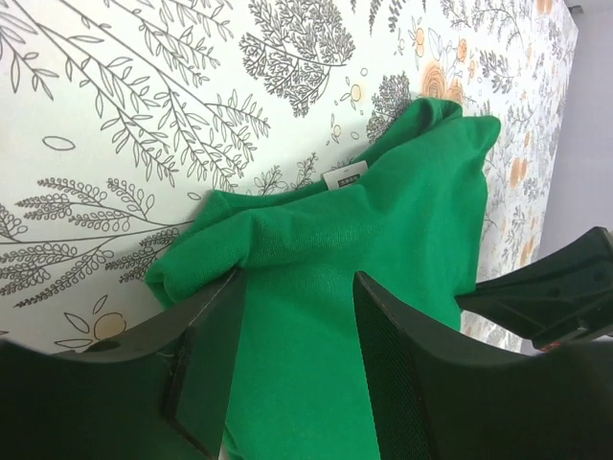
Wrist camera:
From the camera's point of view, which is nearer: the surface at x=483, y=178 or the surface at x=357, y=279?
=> surface at x=357, y=279
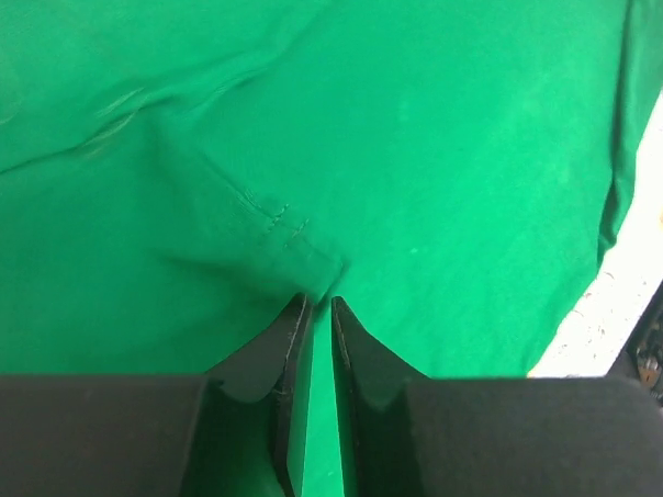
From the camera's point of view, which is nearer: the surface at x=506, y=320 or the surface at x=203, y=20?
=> surface at x=203, y=20
